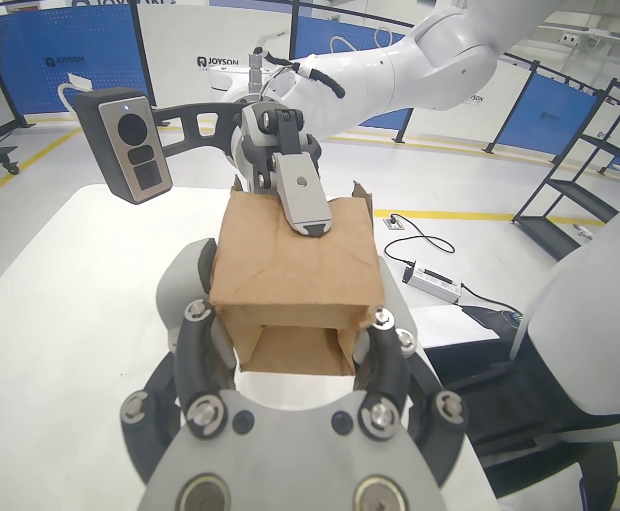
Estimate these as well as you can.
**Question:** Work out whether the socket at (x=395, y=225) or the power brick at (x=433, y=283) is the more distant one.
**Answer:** the socket

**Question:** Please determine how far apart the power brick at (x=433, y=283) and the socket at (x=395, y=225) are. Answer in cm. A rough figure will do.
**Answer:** 59 cm

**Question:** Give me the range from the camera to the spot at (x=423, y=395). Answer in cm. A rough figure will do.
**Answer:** 7 cm

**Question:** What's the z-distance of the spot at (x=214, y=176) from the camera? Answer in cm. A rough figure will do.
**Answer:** 183 cm

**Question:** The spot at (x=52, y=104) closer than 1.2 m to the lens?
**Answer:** no

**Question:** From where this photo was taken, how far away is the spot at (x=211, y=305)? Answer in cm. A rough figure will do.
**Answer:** 9 cm

